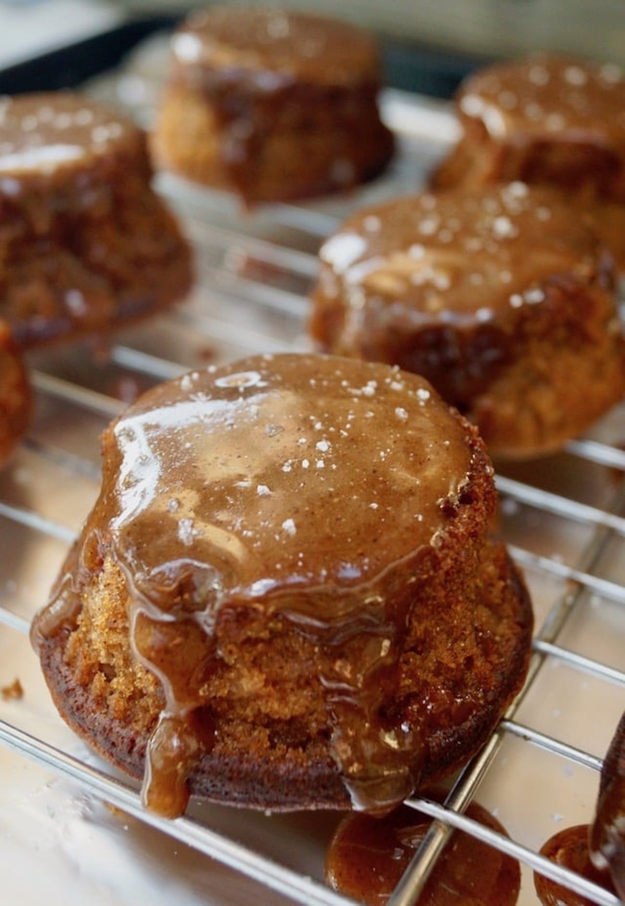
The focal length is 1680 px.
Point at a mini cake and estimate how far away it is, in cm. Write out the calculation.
Pixel: (286, 590)
Edges: (58, 706), (492, 485)
Size in the image = √((492 - 58)² + (706 - 485)²) = 487 px
Physical size ≈ 7.2 cm
Distance = focal length · physical size / size in the image = 1680 · 7.2 / 487 = 24.8 cm
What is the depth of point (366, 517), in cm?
24.5
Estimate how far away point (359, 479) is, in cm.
25.0
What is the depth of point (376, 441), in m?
0.258
